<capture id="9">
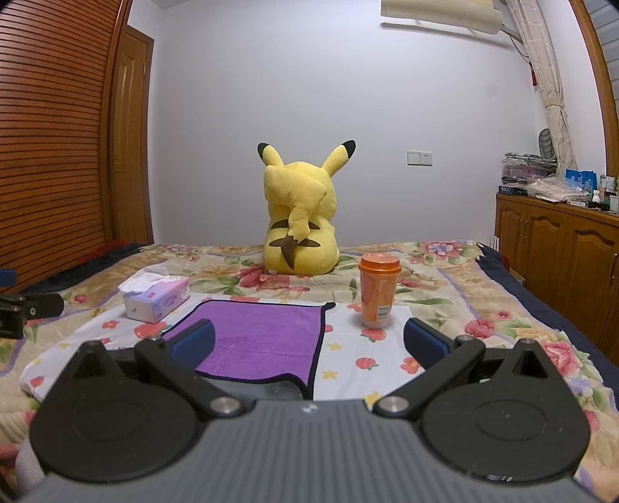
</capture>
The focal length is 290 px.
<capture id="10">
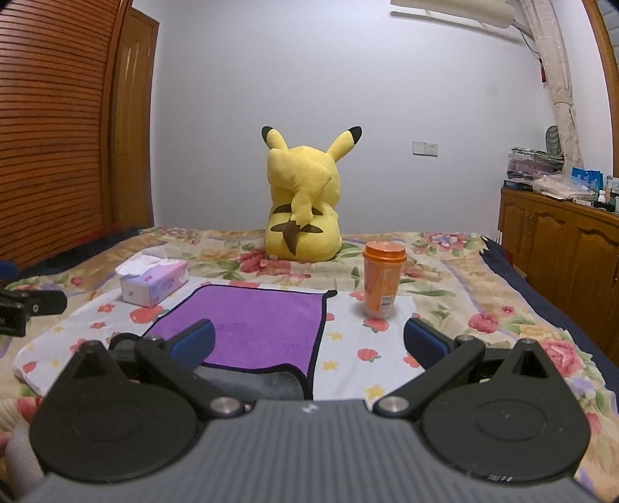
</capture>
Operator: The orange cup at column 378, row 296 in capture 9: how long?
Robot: About 14.7 cm
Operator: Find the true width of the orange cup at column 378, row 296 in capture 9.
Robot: About 6.6 cm
